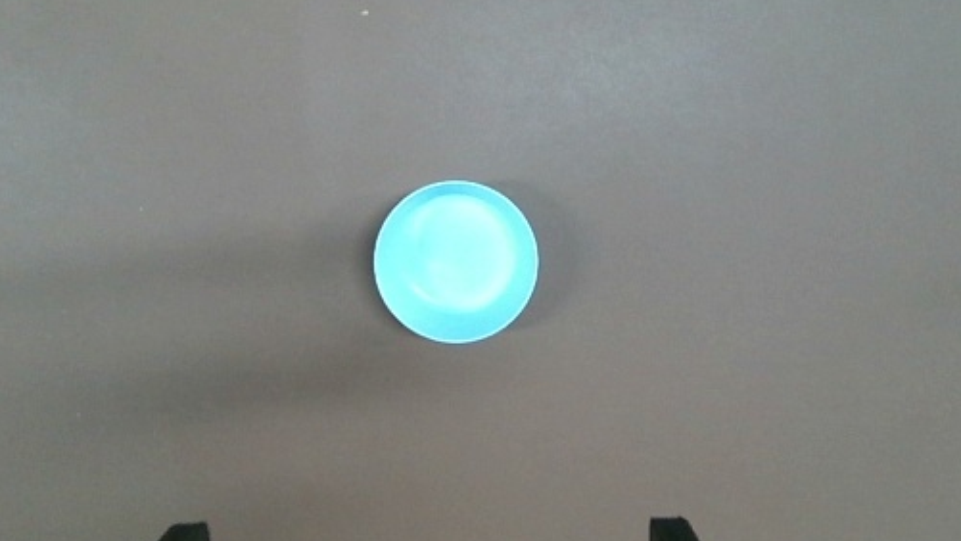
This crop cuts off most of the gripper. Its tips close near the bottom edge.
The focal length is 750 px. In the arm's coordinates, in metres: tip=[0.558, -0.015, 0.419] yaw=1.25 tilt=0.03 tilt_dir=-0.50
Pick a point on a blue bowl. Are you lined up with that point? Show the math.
Blue bowl: at (457, 254)
Where the gripper would land: (464, 256)
Gap right in the image ≈ -0.006 m
Gap up in the image ≈ 0.002 m
Image right, in the arm's axes = (cos(yaw), sin(yaw)) = (cos(1.25), sin(1.25)) = (0.315, 0.949)
Image up, in the arm's axes = (-sin(yaw), cos(yaw)) = (-0.949, 0.315)
Move = gap right × image right + gap up × image up = -0.006 × (0.315, 0.949) + 0.002 × (-0.949, 0.315) = (-0.004, -0.005) m
Goal = tip + move = (0.558, -0.015) + (-0.004, -0.005) = (0.554, -0.020) m
Distance to move = √((-0.004)² + (-0.005)²) = 0.006 m
Lined up (within 0.02 m)? 0.006 < 0.02, so yes
